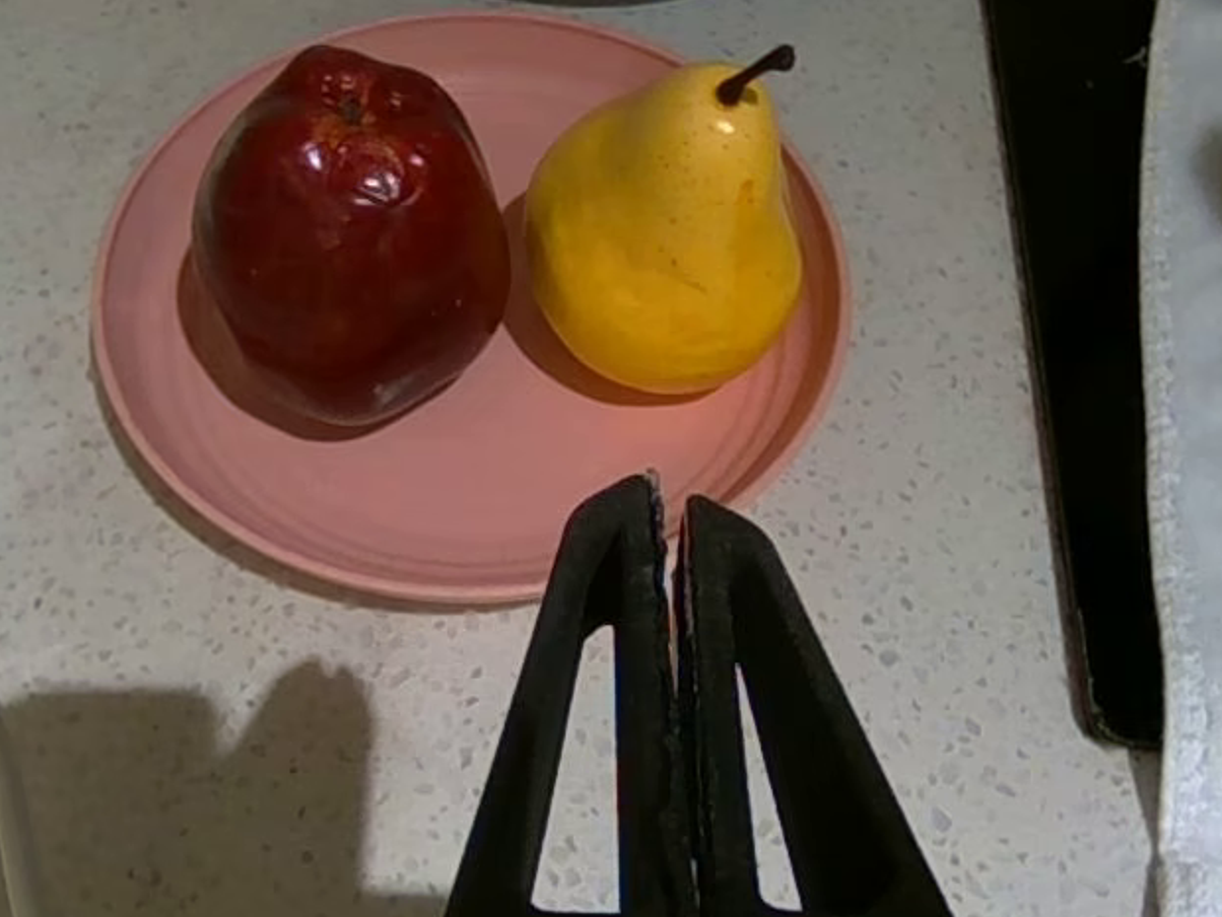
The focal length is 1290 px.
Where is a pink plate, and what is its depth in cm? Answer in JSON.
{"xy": [416, 511], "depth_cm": 32.4}
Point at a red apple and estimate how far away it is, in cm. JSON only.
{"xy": [345, 210], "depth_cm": 27.2}
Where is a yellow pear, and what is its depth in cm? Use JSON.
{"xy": [661, 239], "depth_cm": 29.3}
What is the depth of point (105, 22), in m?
0.410
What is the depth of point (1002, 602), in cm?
32.6
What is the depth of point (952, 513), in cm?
33.9
